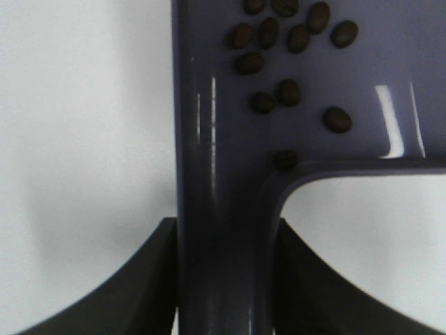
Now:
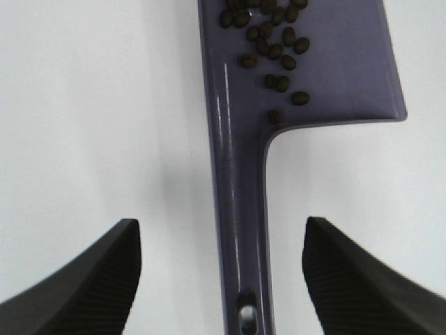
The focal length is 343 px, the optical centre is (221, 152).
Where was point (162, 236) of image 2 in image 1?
hidden
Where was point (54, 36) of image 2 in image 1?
[18, 45]
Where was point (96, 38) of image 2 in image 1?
[76, 50]
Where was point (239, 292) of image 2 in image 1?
out of view
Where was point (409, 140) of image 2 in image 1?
out of view
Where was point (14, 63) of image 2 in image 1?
out of view
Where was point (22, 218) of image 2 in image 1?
out of view
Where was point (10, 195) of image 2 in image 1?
out of view
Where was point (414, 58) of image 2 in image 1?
out of view
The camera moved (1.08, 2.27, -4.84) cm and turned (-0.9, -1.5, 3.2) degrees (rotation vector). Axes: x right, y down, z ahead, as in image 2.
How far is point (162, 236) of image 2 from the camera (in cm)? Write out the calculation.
In image 1: hidden, so can't triangulate
Estimated depth ≈ 20.7 cm
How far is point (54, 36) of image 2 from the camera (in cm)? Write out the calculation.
In image 1: (18, 45)
Lens distortion: small
Without the rotation = (18, 45) rotated by (0.9, 1.5, -3.2) degrees = (23, 52)
Disparity in x = 23 − 54 = -31 px
Pixels from centre = 23 − 221 = -198 px
Depth = (focal length × move right − pixels from centre × move ahead) ÷ disparity = (343 × 1.08 − (-198) × (-4.84)) ÷ (-31) = (370.44 − 958.32) ÷ (-31) = -587.88 ÷ (-31) = 19.0 cm
